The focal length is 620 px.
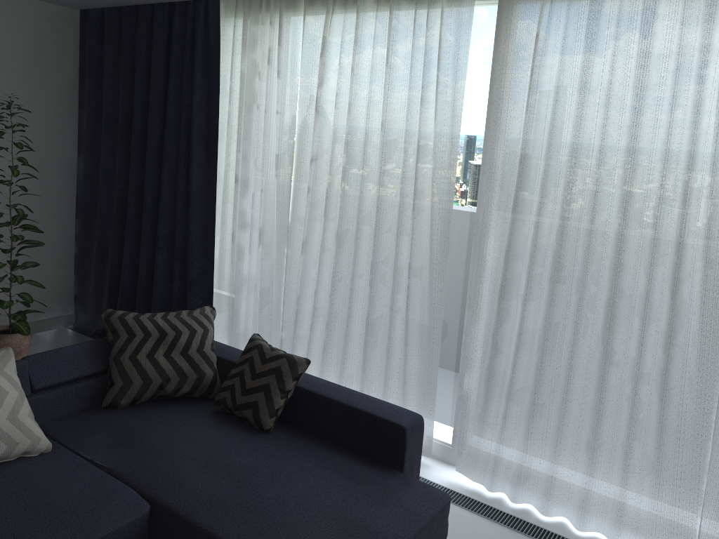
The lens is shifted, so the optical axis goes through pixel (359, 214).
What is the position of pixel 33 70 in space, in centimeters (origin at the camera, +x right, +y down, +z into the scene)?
(-243, -107, 463)

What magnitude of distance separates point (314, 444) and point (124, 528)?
90 cm

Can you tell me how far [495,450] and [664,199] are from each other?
1.47 meters

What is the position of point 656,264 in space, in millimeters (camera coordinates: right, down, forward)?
(1269, 217, 2653)

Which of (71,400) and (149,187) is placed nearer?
(71,400)

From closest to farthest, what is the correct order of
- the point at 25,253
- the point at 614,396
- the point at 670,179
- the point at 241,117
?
the point at 670,179 → the point at 614,396 → the point at 241,117 → the point at 25,253

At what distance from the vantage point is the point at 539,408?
296 centimetres

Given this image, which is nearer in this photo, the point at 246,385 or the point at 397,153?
the point at 246,385

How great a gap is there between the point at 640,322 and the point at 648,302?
10 centimetres

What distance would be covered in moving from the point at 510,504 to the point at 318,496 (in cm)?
115

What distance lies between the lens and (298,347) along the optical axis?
3.87 m

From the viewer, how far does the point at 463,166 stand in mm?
3309

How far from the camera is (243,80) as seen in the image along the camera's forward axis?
3.98 metres

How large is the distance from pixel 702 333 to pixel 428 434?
151 centimetres

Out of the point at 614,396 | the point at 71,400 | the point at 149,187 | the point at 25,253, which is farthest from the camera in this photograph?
the point at 25,253

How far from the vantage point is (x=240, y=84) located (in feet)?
13.1

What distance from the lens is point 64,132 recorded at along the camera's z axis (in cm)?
489

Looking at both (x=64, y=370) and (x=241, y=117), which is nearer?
(x=64, y=370)

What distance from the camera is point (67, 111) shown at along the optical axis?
489cm

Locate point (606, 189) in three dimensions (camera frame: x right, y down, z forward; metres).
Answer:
(1.11, -0.11, 2.78)

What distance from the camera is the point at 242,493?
241 centimetres

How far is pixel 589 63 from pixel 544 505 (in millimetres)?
2076

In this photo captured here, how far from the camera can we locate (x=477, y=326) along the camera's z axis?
3.14 meters
